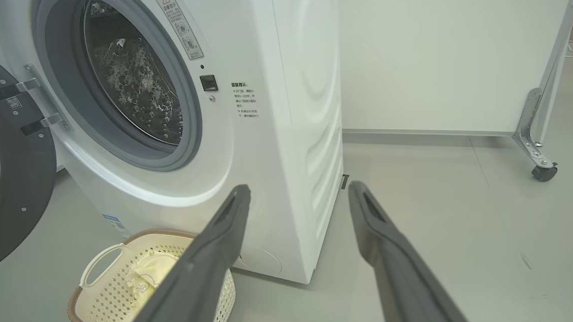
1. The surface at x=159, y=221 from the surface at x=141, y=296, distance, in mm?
155 mm
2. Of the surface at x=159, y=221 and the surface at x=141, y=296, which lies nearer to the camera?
the surface at x=141, y=296
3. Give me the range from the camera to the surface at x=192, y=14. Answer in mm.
275 mm
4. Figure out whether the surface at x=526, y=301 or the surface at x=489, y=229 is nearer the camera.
the surface at x=526, y=301
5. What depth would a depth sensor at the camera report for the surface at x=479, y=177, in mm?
766 mm
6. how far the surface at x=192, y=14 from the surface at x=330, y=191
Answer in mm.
512 mm
